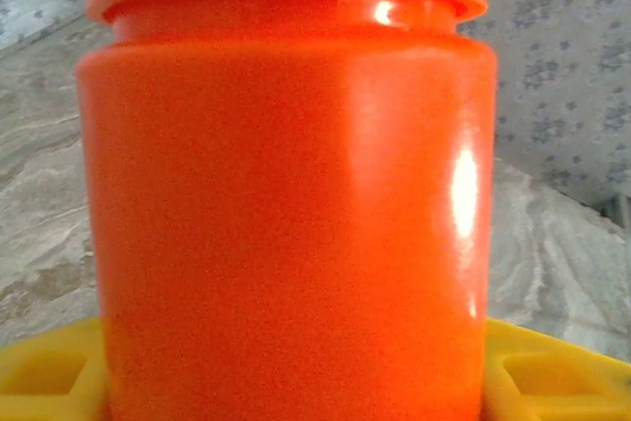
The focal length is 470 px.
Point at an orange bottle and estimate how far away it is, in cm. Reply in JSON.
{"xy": [286, 105], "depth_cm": 4.5}
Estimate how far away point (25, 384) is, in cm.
6.6
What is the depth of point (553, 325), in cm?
46.5
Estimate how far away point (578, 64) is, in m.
0.583
